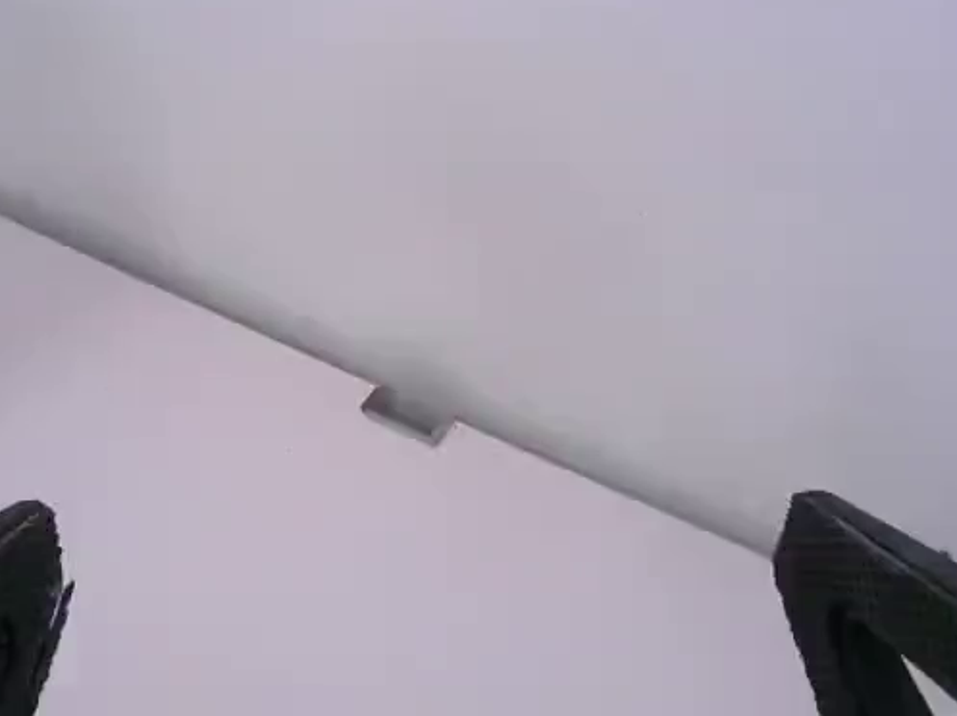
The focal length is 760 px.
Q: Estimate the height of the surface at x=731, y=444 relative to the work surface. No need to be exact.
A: roughly 60 millimeters
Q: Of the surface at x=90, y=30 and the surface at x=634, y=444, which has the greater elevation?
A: the surface at x=90, y=30
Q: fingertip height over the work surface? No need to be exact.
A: roughly 330 millimeters
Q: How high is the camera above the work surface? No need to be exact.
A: roughly 412 millimeters
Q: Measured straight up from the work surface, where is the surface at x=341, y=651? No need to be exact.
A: roughly 0 millimeters
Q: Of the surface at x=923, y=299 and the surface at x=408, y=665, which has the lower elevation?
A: the surface at x=408, y=665
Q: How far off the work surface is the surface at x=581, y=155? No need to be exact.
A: roughly 220 millimeters
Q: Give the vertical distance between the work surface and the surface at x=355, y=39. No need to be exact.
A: roughly 251 millimeters
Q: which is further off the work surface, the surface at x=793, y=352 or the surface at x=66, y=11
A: the surface at x=66, y=11
